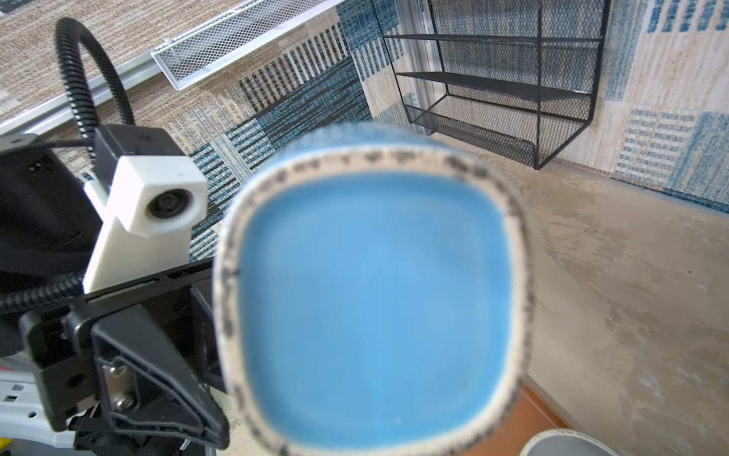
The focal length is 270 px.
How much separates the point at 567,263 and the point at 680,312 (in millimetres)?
112

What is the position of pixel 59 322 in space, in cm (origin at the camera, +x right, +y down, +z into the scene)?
(-15.6, 4.5, 13.9)

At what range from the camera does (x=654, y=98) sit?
373 millimetres

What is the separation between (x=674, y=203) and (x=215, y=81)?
0.766 m

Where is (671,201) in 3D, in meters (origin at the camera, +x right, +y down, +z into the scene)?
(0.439, -0.036, 0.389)

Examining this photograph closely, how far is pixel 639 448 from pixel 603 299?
5.69 inches

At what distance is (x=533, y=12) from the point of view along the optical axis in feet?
1.426

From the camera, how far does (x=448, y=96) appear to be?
2.167ft

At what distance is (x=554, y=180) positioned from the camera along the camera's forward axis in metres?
0.486

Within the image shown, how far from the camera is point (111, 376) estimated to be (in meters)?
0.135

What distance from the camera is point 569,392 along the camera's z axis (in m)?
0.291

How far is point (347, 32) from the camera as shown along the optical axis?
0.594 metres

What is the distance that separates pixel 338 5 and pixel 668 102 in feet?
1.868

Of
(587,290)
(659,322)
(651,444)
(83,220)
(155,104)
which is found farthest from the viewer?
(155,104)

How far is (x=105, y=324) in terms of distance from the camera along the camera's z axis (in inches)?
5.24

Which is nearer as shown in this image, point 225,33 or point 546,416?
point 546,416

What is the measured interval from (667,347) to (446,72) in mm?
558

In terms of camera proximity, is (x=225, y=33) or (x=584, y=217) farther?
(x=225, y=33)

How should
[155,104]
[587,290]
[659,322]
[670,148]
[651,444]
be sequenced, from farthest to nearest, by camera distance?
[155,104] → [670,148] → [587,290] → [659,322] → [651,444]

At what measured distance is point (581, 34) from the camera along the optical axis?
399 mm

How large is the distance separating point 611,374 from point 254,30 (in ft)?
2.234

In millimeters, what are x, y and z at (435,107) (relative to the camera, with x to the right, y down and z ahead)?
(176, -278, 680)
